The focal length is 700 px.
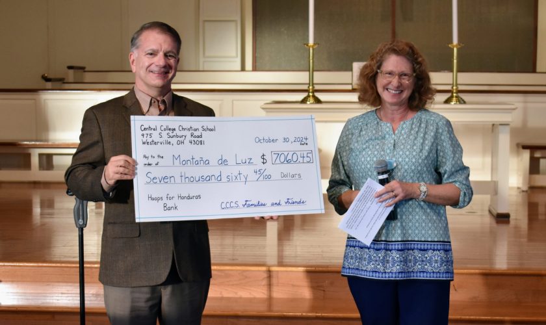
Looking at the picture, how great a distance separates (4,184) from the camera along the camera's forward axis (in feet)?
23.5

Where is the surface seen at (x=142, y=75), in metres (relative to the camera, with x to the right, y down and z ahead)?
(-0.36, -0.24, 1.97)

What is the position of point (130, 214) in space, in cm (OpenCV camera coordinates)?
(-41, 15, 200)

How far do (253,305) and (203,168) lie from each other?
1.54 m

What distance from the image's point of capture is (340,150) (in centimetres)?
229

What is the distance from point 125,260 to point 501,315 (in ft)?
6.69

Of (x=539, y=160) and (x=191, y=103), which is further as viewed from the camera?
(x=539, y=160)

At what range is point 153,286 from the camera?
2004mm

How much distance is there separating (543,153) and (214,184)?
564 cm

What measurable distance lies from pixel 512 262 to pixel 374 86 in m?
1.94

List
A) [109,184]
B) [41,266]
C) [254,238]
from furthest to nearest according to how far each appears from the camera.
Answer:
[254,238] → [41,266] → [109,184]

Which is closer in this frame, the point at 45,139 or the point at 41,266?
the point at 41,266

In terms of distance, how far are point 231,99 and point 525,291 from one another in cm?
420

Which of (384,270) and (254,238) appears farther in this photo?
(254,238)

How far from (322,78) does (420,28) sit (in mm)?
1586

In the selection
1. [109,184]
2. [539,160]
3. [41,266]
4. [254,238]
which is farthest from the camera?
[539,160]

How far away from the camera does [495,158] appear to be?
17.1 ft

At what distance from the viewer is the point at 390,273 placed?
2113 millimetres

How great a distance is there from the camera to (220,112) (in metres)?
7.17

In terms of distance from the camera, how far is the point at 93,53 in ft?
33.1

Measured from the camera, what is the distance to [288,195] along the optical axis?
7.09 ft

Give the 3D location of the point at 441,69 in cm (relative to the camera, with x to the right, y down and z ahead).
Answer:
(235, -130, 985)

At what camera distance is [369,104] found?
2295 millimetres
